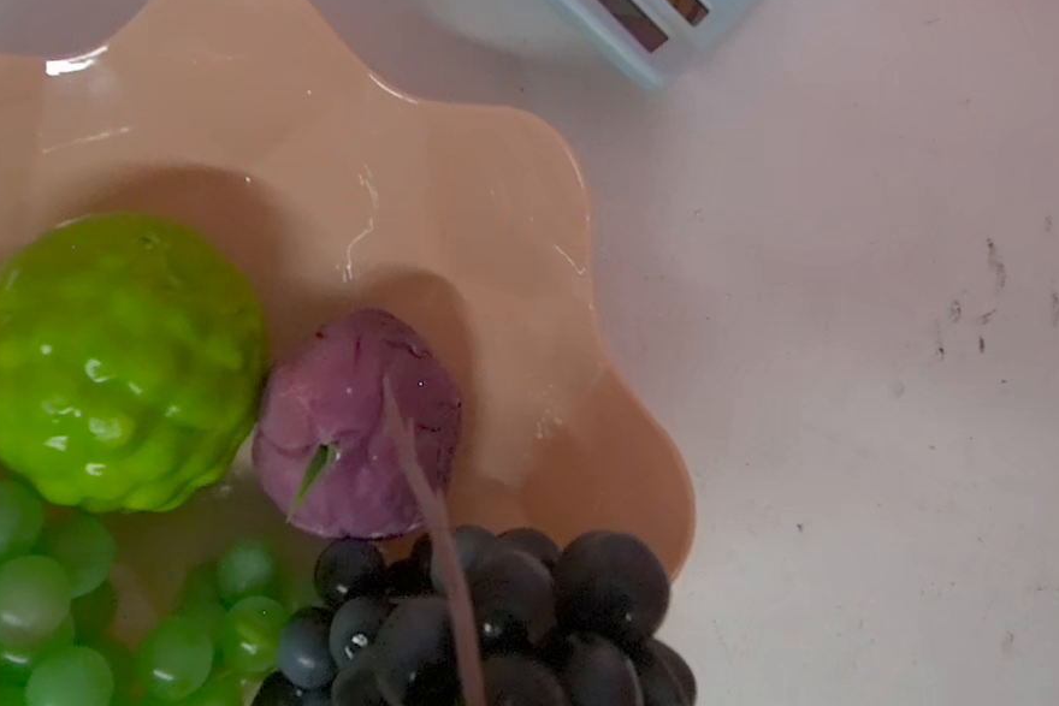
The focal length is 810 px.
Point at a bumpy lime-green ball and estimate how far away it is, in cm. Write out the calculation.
Pixel: (112, 338)
Opposite edges: (4, 266), (232, 459)
Apparent span = √((232 - 4)² + (459 - 266)²) = 299 px
Physical span ≈ 7.1 cm
Distance from the camera = focal length × physical span / apparent span = 810 × 7.1 / 299 = 19.2 cm
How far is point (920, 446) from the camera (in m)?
0.288
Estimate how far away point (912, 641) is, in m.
0.276
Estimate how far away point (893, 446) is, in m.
0.286
